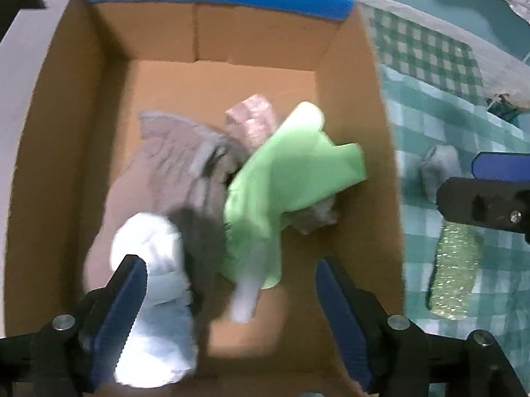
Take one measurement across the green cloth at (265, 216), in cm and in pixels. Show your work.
True size ≈ 13.0 cm
Opposite edges: (222, 269), (330, 140)
Apparent size = √((330 − 222)² + (269 − 140)²) = 168 px
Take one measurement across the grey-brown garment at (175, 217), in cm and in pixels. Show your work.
True size ≈ 9.2 cm
Opposite edges: (107, 195), (224, 234)
Apparent size = √((224 − 107)² + (234 − 195)²) = 123 px
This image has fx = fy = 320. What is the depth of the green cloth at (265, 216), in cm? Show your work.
Distance from the camera = focal length × true size / apparent size = 320 × 13.0 / 168 = 24.8 cm
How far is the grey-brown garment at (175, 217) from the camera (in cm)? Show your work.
Distance from the camera = focal length × true size / apparent size = 320 × 9.2 / 123 = 23.9 cm
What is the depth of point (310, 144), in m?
0.222
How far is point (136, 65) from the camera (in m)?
0.299
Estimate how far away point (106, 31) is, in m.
0.254
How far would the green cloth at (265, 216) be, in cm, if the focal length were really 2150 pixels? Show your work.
Distance from the camera = focal length × true size / apparent size = 2150 × 13.0 / 168 = 166.4 cm
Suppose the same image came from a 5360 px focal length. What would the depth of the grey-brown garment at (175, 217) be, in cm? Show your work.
Distance from the camera = focal length × true size / apparent size = 5360 × 9.2 / 123 = 400.9 cm
